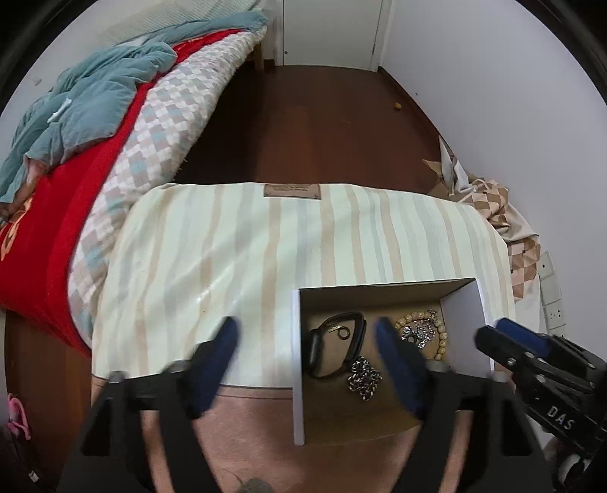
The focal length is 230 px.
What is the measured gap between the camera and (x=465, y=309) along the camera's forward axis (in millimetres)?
193

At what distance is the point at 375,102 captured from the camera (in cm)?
126.0

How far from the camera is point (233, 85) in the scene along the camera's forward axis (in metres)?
1.310

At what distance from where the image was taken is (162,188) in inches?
11.41

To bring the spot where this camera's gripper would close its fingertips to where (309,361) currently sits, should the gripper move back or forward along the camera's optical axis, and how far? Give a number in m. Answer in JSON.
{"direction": "forward", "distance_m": 0.052}

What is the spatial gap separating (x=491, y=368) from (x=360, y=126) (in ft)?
4.144

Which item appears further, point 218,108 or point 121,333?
point 218,108

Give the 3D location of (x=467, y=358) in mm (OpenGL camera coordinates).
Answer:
(167, -105, -180)

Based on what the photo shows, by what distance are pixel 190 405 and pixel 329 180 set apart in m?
0.937

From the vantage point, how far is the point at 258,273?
0.240 metres

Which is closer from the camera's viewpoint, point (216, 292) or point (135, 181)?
point (216, 292)

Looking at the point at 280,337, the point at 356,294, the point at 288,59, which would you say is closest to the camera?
the point at 356,294

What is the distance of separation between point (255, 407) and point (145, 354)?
135 millimetres

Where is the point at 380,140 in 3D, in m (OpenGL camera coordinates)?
(0.391, 0.612, -1.061)

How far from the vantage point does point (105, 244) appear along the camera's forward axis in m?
0.239

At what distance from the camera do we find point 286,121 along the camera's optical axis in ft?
3.564

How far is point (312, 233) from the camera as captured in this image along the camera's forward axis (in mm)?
267

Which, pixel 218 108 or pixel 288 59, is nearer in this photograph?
pixel 218 108

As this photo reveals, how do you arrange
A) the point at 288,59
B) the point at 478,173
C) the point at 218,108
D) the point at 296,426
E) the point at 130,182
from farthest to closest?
the point at 288,59 → the point at 218,108 → the point at 478,173 → the point at 130,182 → the point at 296,426

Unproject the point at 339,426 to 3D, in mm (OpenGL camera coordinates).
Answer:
(29, -146, -161)

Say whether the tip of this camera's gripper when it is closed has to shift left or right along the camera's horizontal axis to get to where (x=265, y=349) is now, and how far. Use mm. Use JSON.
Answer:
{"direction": "left", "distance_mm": 38}

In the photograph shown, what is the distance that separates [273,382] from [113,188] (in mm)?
367

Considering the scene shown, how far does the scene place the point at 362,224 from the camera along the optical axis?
10.95 inches

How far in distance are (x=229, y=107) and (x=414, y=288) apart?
145.8 centimetres

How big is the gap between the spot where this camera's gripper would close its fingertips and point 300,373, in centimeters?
4.6

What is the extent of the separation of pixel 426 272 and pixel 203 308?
0.259 meters

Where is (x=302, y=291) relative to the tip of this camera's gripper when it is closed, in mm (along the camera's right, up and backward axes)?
(-2, 8, -47)
